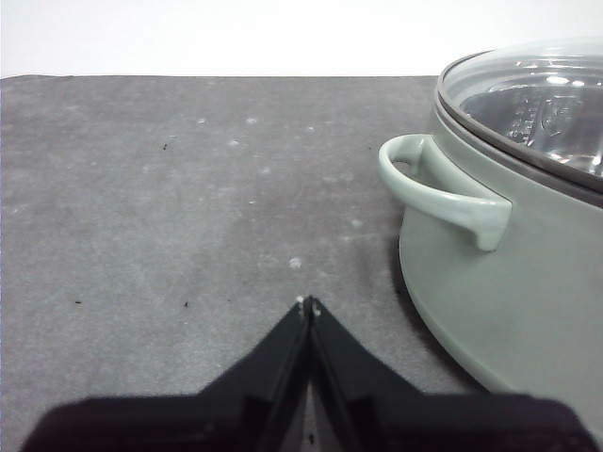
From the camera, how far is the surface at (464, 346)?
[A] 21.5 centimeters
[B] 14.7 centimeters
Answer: [A]
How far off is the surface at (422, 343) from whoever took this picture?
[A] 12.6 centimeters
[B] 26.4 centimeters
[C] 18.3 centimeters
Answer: [B]
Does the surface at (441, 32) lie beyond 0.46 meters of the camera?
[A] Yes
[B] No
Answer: [A]
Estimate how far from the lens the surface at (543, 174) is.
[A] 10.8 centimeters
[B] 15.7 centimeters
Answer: [B]
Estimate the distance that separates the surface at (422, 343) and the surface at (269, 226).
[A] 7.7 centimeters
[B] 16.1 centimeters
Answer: [B]
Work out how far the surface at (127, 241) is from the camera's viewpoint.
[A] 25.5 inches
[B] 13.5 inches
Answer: [B]
